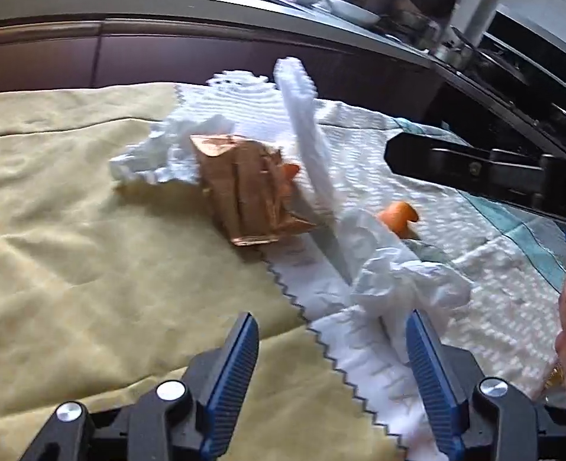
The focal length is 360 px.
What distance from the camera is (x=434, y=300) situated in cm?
21.0

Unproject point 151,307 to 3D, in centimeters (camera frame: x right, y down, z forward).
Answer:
(-7.3, 4.2, 18.9)

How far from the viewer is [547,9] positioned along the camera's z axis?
4.167 feet

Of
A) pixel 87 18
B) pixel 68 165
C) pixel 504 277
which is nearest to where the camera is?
pixel 68 165

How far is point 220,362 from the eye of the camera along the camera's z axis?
0.097m

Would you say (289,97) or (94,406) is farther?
(289,97)

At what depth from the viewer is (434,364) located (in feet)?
0.289

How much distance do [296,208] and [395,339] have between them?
0.138 m

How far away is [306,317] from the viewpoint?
0.728 ft

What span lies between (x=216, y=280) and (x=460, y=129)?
4.964 feet

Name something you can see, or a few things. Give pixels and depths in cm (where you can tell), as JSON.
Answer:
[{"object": "yellow tablecloth", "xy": [3, 230]}, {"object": "crumpled white paper", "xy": [408, 286], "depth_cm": 21.3}]

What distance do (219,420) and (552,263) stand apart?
516 mm

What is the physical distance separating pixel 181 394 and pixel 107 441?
24mm

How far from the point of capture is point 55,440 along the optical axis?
6.1 cm

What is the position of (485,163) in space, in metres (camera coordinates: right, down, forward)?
(0.074, -0.025, 0.118)

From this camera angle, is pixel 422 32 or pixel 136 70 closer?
pixel 136 70

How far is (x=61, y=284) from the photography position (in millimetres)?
175

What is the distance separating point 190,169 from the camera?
26.4 centimetres
